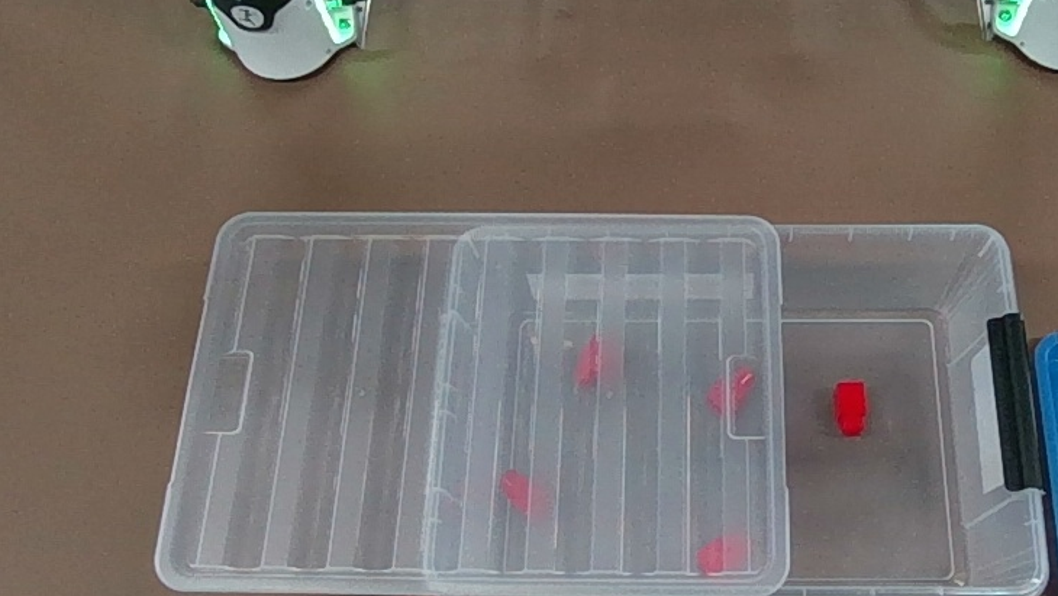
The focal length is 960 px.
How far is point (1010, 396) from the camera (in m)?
0.939
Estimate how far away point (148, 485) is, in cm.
110.3
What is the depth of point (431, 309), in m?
0.969
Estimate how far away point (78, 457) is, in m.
1.117
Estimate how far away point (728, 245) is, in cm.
99.5
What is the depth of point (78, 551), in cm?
107.8
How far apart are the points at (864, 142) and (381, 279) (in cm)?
65.1
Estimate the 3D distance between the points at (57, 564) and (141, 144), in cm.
55.3
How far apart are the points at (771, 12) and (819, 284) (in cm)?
41.4
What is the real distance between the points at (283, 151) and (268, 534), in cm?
59.8
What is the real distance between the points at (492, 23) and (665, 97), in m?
0.281
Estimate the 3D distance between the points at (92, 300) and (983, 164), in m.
1.141
